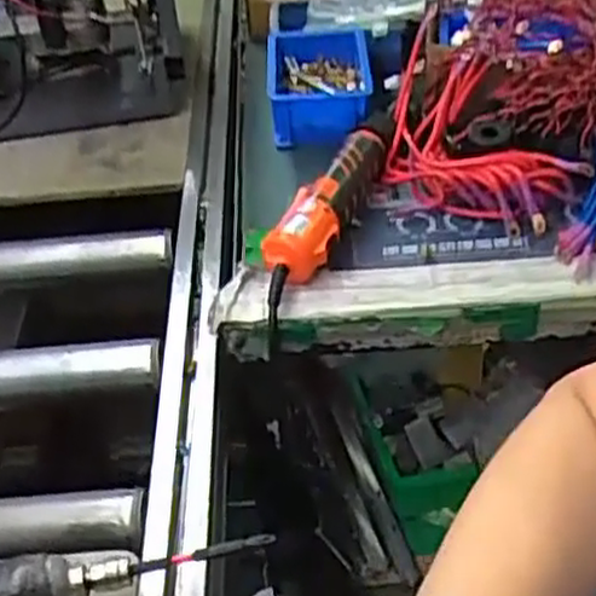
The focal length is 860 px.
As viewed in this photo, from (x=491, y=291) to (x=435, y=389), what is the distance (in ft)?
1.210

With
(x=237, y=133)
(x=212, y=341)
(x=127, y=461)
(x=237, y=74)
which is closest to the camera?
(x=212, y=341)

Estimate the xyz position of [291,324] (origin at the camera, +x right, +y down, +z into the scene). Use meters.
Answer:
(-0.004, 0.020, 0.653)

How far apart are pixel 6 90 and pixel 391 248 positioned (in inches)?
22.41

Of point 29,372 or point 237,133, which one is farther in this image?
point 237,133

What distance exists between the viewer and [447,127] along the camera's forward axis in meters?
0.772

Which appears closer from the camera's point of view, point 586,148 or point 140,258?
point 586,148

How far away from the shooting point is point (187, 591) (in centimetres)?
51.5

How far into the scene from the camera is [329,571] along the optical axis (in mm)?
875

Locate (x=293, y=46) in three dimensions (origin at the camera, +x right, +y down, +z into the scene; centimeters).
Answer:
(-0.5, -26.7, 93.1)

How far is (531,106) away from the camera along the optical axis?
0.725 meters

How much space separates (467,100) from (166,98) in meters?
0.363

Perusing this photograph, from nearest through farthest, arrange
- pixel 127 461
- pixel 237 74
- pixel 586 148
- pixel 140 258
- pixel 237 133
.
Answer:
pixel 586 148, pixel 140 258, pixel 237 133, pixel 237 74, pixel 127 461

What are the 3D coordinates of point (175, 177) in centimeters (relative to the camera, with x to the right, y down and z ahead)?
(-12.1, -12.0, 86.8)

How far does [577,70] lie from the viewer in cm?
73.4

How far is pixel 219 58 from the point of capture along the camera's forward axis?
1.041 metres

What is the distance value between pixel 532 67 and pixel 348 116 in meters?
0.170

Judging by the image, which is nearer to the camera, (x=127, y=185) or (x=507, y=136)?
(x=507, y=136)

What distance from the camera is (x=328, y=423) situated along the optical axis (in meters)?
1.045

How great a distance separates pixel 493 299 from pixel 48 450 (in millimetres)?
968

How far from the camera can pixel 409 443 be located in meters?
0.939

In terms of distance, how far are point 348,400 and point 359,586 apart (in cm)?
23.1

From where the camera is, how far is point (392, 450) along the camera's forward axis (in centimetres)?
93.9
